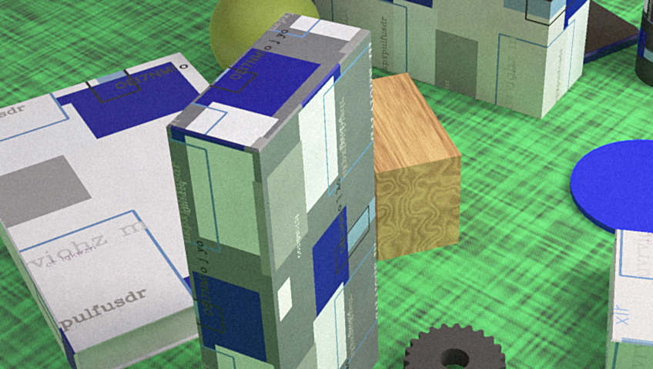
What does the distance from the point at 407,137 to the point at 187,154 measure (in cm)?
22.2

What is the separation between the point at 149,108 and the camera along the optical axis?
2.352 feet

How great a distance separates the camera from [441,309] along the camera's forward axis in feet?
1.966

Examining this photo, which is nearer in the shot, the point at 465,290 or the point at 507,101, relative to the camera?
the point at 465,290

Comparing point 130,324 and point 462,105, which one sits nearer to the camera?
point 130,324

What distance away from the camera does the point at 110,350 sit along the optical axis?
1.863ft

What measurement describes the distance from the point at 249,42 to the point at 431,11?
11.5cm

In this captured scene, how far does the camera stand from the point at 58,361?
58.2 cm

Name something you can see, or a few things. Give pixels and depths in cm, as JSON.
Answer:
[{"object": "block", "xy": [412, 172], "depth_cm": 60.1}]

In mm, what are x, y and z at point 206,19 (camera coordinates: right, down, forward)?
(-87, -120, 847)

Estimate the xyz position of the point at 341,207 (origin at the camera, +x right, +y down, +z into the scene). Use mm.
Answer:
(6, 10, 479)

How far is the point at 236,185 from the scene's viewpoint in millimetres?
413

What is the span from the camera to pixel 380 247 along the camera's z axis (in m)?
0.625

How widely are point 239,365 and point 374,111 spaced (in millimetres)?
207

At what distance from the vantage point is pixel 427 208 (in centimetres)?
61.8

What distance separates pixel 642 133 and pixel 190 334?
0.308 metres

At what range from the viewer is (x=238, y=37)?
28.71 inches

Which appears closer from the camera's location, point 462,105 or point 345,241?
point 345,241
